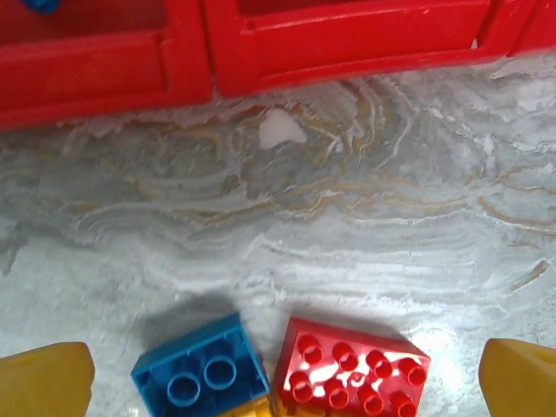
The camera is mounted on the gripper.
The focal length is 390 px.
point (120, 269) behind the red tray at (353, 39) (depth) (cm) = 3.2
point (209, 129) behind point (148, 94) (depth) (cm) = 3.6
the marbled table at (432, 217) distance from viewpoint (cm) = 18.9
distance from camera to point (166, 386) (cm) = 15.7
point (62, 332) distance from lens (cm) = 16.8
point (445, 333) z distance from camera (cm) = 19.2
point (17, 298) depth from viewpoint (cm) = 16.6
